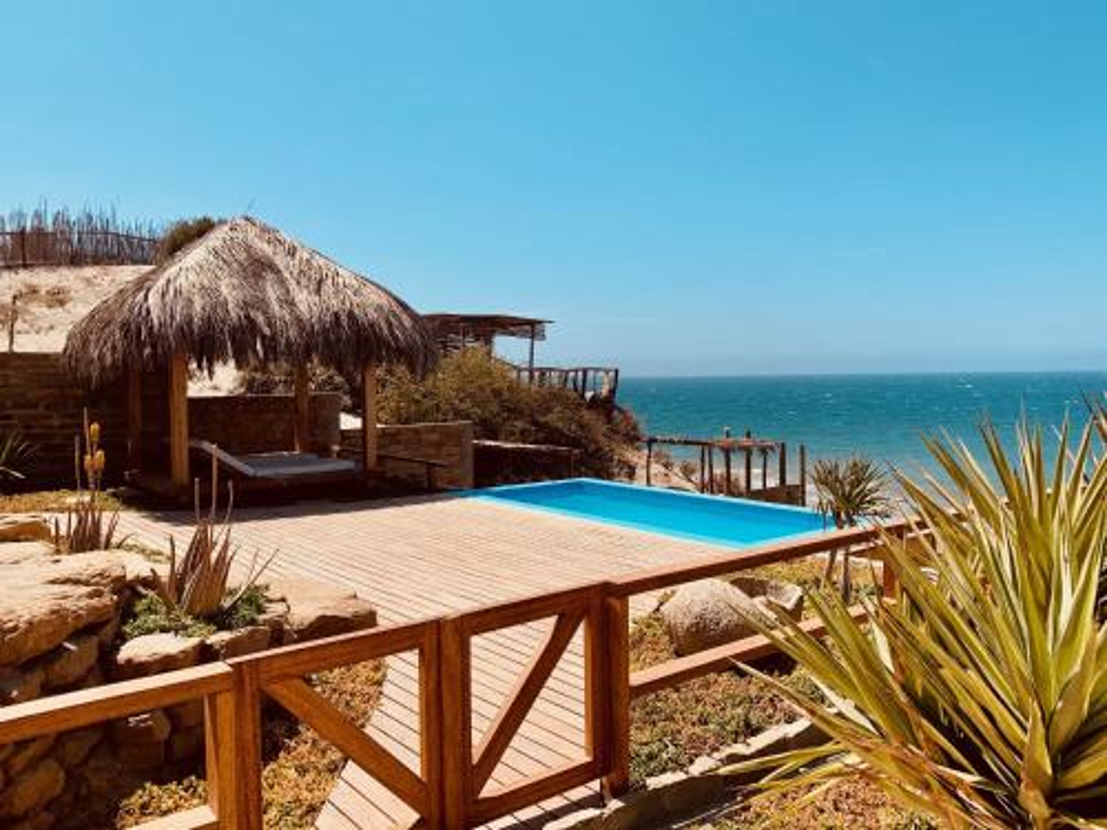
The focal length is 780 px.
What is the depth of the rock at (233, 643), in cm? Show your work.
Edges: (205, 648), (271, 636)
Real size ≈ 33.6 cm
Size in pixels = √((271 − 205)² + (648 − 636)²) = 67 px
Distance from the camera = focal length × real size ÷ size in pixels = 780 × 33.6 ÷ 67 = 391.2 cm
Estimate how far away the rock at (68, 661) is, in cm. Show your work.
Edges: (44, 673), (100, 647)
Real size ≈ 27.4 cm
Size in pixels = √((100 − 44)² + (673 − 647)²) = 62 px
Distance from the camera = focal length × real size ÷ size in pixels = 780 × 27.4 ÷ 62 = 344.7 cm
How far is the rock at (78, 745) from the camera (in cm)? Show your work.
Edges: (62, 764), (100, 726)
Real size ≈ 23.4 cm
Size in pixels = √((100 − 62)² + (764 − 726)²) = 54 px
Distance from the camera = focal length × real size ÷ size in pixels = 780 × 23.4 ÷ 54 = 338.0 cm
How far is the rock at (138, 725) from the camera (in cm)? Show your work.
Edges: (113, 733), (171, 724)
Real size ≈ 26.7 cm
Size in pixels = √((171 − 113)² + (733 − 724)²) = 59 px
Distance from the camera = focal length × real size ÷ size in pixels = 780 × 26.7 ÷ 59 = 353.0 cm
